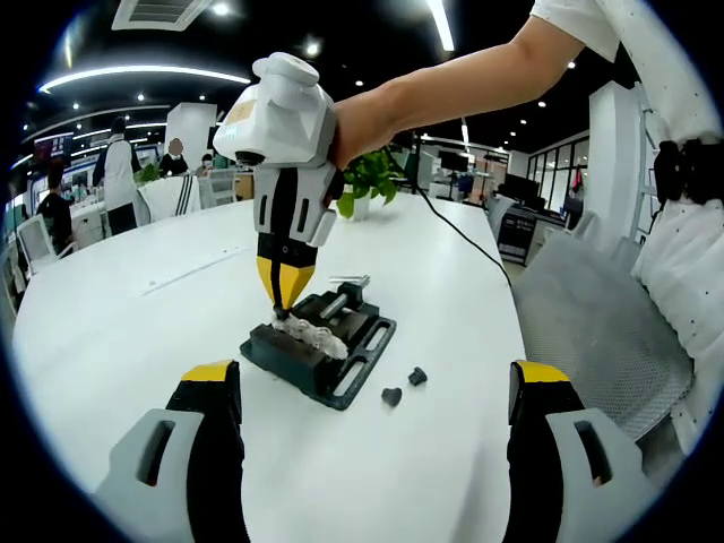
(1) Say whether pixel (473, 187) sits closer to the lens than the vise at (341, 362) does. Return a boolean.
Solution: false
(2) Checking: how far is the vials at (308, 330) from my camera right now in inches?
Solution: 8.4in
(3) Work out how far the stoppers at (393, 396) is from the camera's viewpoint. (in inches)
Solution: 7.6in
